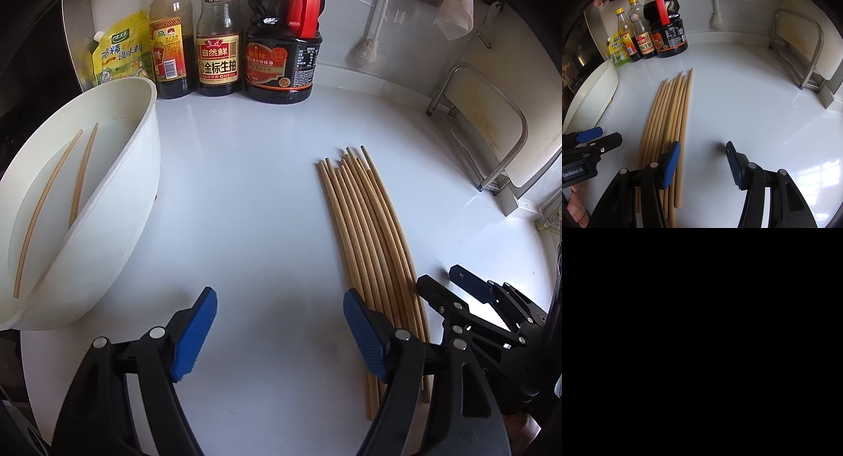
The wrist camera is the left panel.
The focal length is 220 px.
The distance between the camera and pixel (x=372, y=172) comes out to 21.0 centimeters.
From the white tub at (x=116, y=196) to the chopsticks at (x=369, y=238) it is 18.5 centimeters.
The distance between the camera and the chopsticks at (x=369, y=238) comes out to 17.0 centimeters.
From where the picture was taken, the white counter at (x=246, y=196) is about 18.2 centimeters away.
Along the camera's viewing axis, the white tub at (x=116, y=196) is 9.3 centimeters out.
